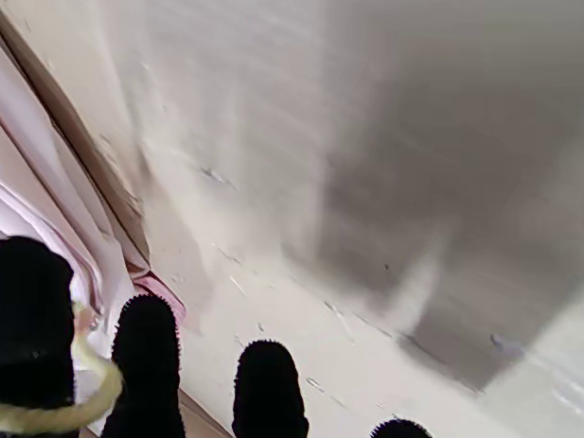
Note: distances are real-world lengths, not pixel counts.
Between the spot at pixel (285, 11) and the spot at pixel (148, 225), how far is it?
16.6cm.
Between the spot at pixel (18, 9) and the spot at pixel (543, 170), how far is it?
17.6cm.
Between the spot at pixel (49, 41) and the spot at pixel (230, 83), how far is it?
9.4cm.
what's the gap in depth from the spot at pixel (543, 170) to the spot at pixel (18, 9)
8.2cm.
